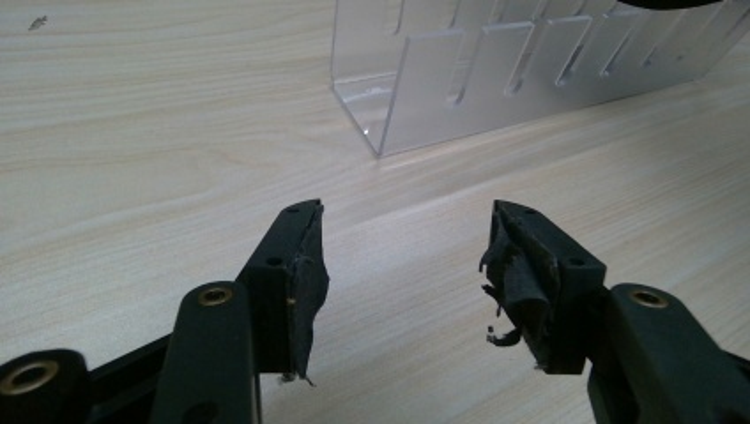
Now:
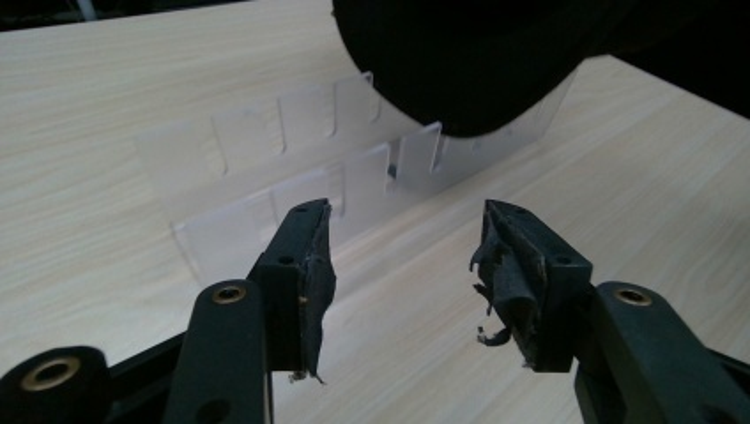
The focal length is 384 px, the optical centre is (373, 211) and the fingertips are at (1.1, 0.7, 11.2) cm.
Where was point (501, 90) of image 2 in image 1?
out of view
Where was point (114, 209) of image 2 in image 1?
[275, 58]
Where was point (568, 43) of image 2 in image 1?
out of view
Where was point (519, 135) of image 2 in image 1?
[686, 63]
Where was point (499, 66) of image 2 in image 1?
out of view
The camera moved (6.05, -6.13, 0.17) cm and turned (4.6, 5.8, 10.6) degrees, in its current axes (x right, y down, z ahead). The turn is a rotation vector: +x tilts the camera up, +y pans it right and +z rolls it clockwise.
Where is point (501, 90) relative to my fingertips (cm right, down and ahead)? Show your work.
Match in image 1: out of view, so can't triangulate
Depth by eye ≈ 18.8 cm
Right of the camera = (x − centre x) × depth / focal length = (501 − 373) × 18.8 / 384 = 6.3 cm
Down from the camera = (y − centre y) × depth / focal length = (90 − 211) × 18.8 / 384 = -5.9 cm
Offset = (right, down, depth) − fingertips = (6.3, -5.9, 18.8) − (1.1, 0.7, 11.2) = (5.2, -6.6, 7.6) cm
Would the fingertips close on that exact spot? no
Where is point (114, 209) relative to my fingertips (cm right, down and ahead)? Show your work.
Match in image 1: (275, 58)
Lens distortion: small
Corrected for the turn = (275, 58) rotated by (-4.6, -5.8, -10.6) degrees = (212, 112)
Disparity in x = 212 − 114 = 98 px
Pixels from centre = 212 − 373 = -161 px
Depth = (focal length × move right − pixels from centre × move ahead) / disparity = (384 × 6.05 − (-161) × 0.17) / 98 = (2323.2 − (-27.37)) / 98 = 2350.57 / 98 = 24.0 cm
Right of the camera ≈ -16.4 cm
Down from the camera ≈ -0.1 cm
Offset = (right, down, depth) − fingertips = (-16.4, -0.1, 24.0) − (1.1, 0.7, 11.2) = (-17.5, -0.8, 12.8) cm
Would the fingertips close on that exact spot? no
